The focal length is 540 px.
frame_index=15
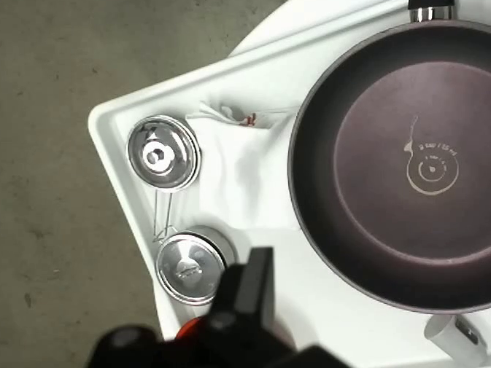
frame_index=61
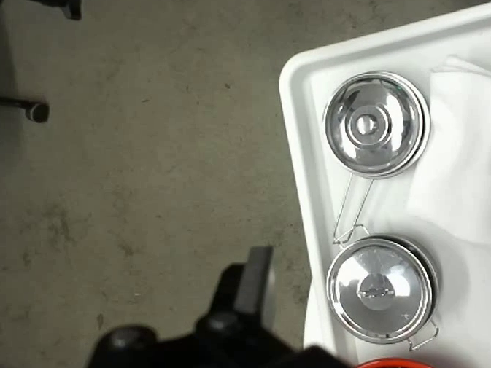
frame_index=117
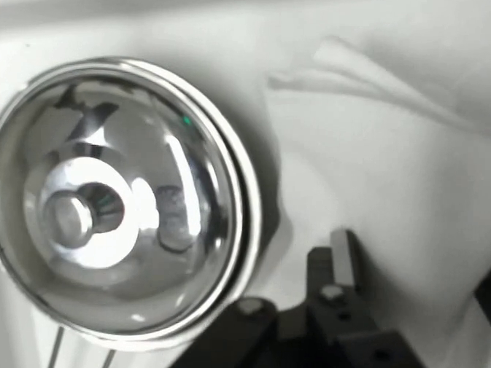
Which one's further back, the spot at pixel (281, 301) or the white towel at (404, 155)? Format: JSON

{"value": "spot at pixel (281, 301)"}

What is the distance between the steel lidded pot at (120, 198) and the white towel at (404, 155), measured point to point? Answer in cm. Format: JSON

{"value_cm": 8.9}

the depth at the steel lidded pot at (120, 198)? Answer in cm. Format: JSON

{"value_cm": 17.5}

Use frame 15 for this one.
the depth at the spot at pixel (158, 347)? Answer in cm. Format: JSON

{"value_cm": 11.1}

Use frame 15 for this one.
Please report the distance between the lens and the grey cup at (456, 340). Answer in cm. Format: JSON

{"value_cm": 61.1}

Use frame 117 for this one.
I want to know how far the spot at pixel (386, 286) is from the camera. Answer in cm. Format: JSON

{"value_cm": 15.3}

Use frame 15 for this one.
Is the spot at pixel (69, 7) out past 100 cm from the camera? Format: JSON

{"value": true}

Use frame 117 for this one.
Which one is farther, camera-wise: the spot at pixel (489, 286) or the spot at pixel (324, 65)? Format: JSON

{"value": "spot at pixel (324, 65)"}

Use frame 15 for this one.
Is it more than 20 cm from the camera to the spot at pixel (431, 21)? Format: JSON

{"value": true}

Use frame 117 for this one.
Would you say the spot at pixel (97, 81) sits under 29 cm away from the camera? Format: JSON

{"value": true}

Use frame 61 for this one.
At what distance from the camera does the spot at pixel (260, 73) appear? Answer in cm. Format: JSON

{"value_cm": 145.7}

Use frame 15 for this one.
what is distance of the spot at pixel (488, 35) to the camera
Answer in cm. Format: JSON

{"value_cm": 48.3}

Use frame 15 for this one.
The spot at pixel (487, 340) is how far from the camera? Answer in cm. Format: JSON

{"value_cm": 62.8}

